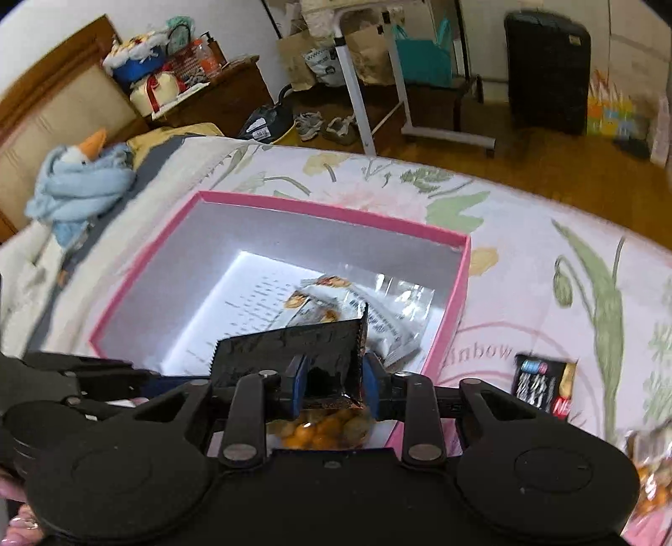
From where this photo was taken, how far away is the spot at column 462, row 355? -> 253 mm.
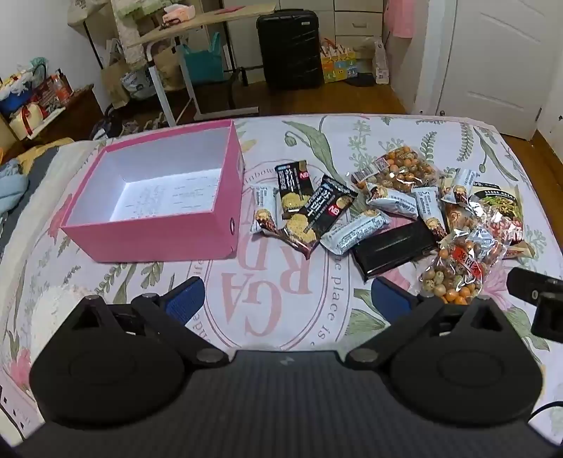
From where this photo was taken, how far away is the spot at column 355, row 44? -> 1501 mm.
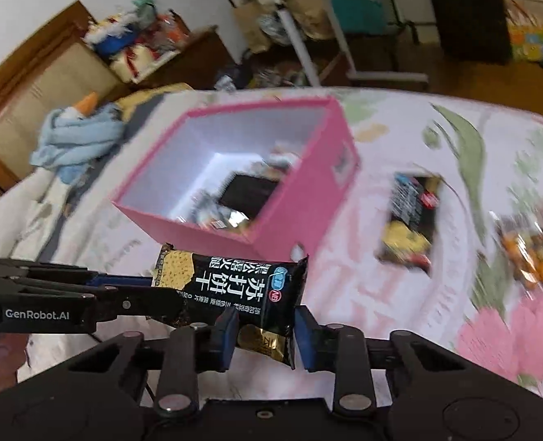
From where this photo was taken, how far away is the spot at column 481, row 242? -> 257 mm.
